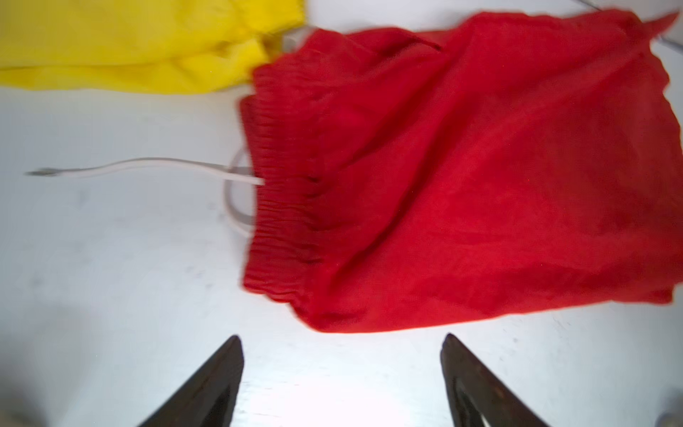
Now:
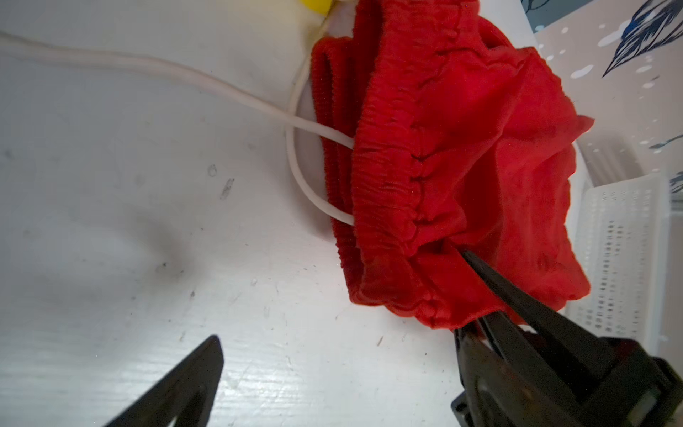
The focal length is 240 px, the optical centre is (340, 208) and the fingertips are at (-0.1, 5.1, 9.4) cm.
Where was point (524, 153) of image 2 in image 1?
[516, 107]
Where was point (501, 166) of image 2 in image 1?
[464, 139]
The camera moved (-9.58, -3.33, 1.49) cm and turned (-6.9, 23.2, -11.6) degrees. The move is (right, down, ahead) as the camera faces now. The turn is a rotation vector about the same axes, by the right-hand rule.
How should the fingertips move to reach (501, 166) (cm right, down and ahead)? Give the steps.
Same point in image 1: (464, 139)
Lens distortion: small
With the camera's turn undone = (464, 139) rotated by (6.9, -23.2, 11.6) degrees = (373, 132)
Disparity in x = 373 − 501 = -128 px
Pixels from centre = 373 − 340 = 33 px
Depth = (focal length × move right − pixels from centre × move ahead) ÷ disparity = (240 × (-9.58) − 33 × 1.49) ÷ (-128) = (-2299.2 − 49.17) ÷ (-128) = -2348.37 ÷ (-128) = 18.3 cm
Right of the camera ≈ 12.3 cm
Down from the camera ≈ -3.0 cm
Offset = (right, down, depth) − fingertips = (12.3, -3.0, 18.3) − (-0.1, 5.1, 9.4) = (12.4, -8.1, 8.9) cm
Is that point where the fingertips would close? no
